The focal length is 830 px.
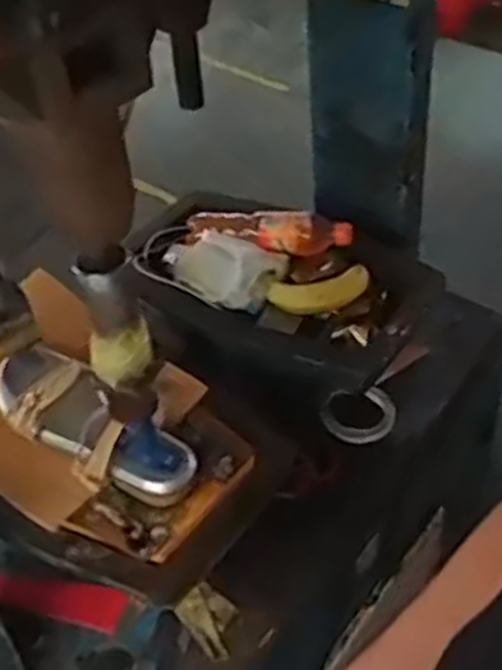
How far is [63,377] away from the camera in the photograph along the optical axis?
0.899 metres

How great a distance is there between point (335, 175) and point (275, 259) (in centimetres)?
16.9

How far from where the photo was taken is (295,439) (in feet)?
3.459

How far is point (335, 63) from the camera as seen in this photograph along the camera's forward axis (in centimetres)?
104.9

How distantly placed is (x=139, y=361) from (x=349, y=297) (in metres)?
0.397

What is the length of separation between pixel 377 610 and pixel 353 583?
12.1 cm

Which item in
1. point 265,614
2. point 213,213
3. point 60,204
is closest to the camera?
point 60,204

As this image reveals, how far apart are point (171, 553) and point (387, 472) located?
1.258ft

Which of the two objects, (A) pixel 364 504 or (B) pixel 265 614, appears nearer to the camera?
(B) pixel 265 614

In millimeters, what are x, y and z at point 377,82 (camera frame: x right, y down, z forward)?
(162, -325, 1046)

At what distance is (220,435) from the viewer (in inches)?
34.95

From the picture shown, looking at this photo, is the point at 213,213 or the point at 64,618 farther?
the point at 213,213

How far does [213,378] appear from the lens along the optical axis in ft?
3.445

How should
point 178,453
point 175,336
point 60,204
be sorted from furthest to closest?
point 175,336 → point 178,453 → point 60,204

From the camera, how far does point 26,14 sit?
0.462m

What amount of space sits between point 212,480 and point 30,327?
0.254 m

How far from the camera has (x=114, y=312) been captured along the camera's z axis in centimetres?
70.2

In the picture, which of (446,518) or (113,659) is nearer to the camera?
(113,659)

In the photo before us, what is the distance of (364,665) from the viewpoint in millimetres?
510

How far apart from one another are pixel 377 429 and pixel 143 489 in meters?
0.378

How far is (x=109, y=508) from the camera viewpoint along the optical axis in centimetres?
83.4

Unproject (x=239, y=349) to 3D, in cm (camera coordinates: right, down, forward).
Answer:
(-1.3, 1.7, 101.2)

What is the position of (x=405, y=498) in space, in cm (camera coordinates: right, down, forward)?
(21.0, 22.2, 112.9)
